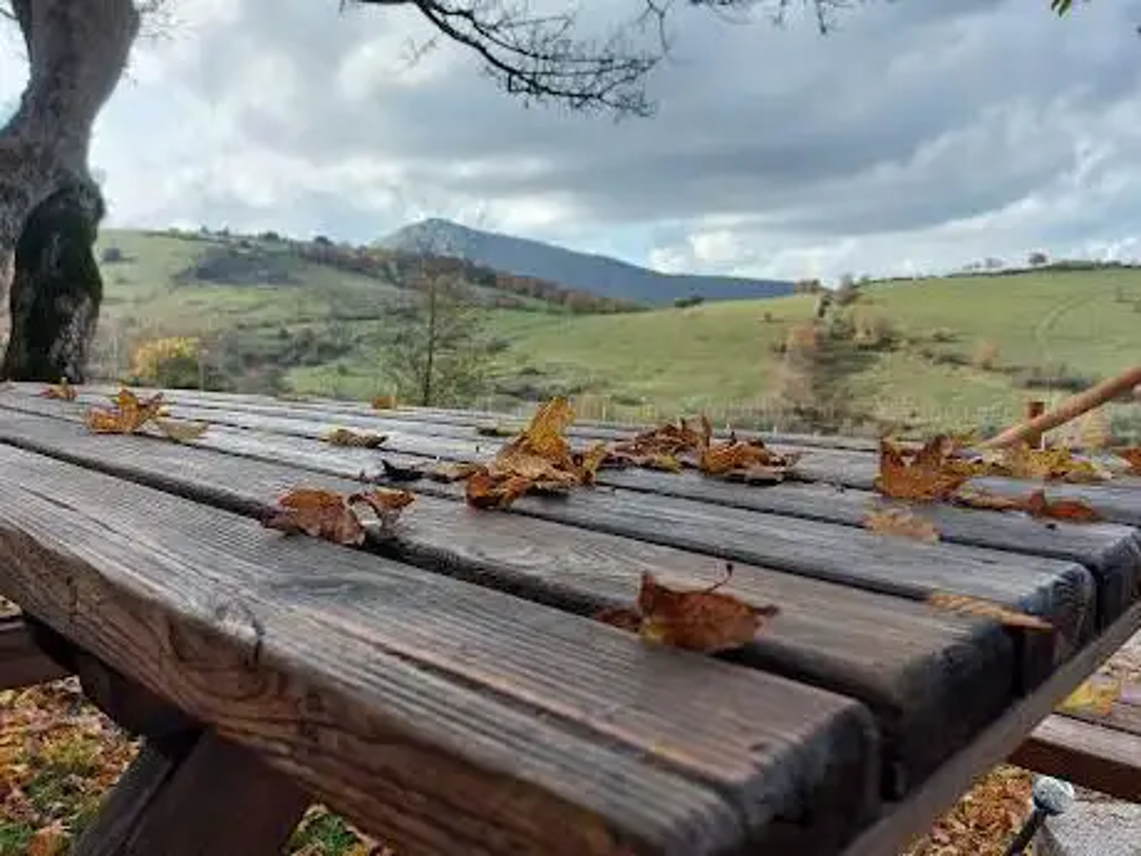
In the real scene, the fallen leaf on table at [690, 616] and the yellow leaf at [985, 611] are separated by 18 centimetres, point to point.
The distance from the camera to the yellow leaf at [985, 611] comes out to 89 centimetres.
From one end to the other, the fallen leaf on table at [690, 616] is roughly 10 centimetres.
